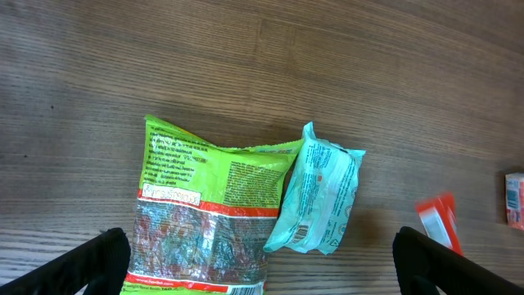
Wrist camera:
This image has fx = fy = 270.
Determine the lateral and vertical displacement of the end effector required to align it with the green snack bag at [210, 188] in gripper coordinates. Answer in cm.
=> 4.5 cm to the left / 5.9 cm down
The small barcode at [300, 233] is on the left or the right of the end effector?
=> right
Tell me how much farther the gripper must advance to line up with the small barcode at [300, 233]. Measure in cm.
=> approximately 11.5 cm
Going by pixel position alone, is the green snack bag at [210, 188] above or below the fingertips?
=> above
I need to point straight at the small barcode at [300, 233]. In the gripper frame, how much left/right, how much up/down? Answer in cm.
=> 3.5 cm to the right / 10.7 cm down
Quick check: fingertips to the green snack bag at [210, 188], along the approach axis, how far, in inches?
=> approximately 4.7 in
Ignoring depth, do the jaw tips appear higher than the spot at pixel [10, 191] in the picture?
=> no
